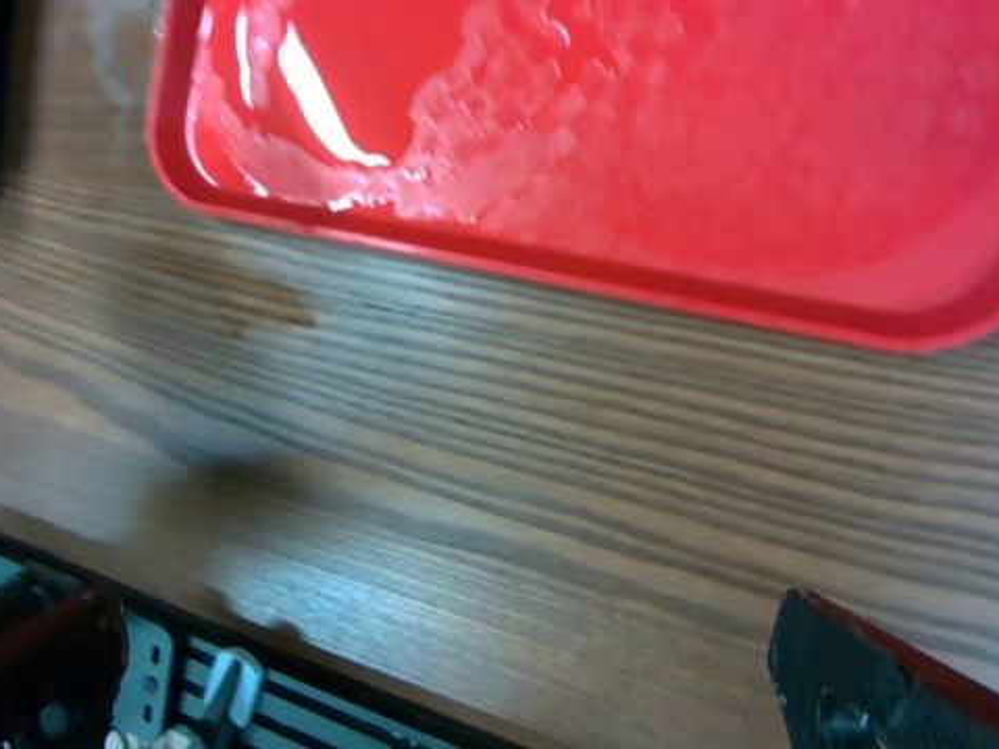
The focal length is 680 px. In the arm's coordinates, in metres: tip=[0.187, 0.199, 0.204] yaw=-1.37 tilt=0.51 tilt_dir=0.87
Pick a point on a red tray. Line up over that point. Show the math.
Red tray: pixel (802, 167)
Where the gripper would land: (611, 436)
Gap right in the image ~ 0.074 m
Gap up in the image ~ 0.112 m
Image right, in the arm's axes = (cos(yaw), sin(yaw)) = (cos(-1.37), sin(-1.37)) = (0.199, -0.980)
Image up, in the arm's axes = (-sin(yaw), cos(yaw)) = (0.980, 0.199)
Move = gap right * image right + gap up * image up = 0.074 * (0.199, -0.980) + 0.112 * (0.980, 0.199) = (0.124, -0.050) m
Target = tip + move = (0.187, 0.199) + (0.124, -0.050) = (0.311, 0.149) m
Distance to move = sqrt(0.124**2 + (-0.050)**2) = 0.134 m
Lined up already (within 0.02 m)? 0.134 >= 0.02, so no
